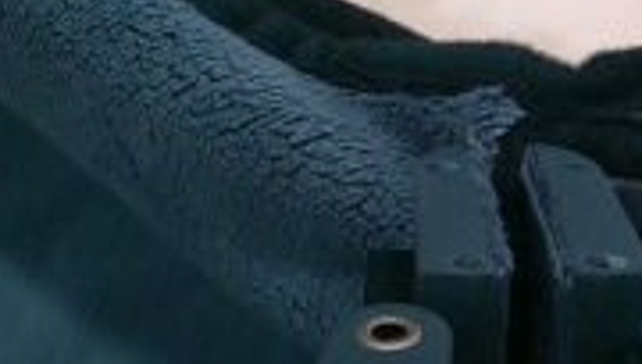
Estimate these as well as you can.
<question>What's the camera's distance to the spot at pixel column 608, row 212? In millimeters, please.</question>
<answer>78</answer>
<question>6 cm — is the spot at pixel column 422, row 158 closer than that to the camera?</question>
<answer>No.</answer>
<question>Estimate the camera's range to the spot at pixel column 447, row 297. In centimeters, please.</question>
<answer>7.3</answer>
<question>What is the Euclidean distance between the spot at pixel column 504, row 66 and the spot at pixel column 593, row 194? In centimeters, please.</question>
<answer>2.3</answer>
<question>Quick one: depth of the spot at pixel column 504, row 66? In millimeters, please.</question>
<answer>97</answer>
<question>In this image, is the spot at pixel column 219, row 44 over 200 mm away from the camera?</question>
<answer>No.</answer>
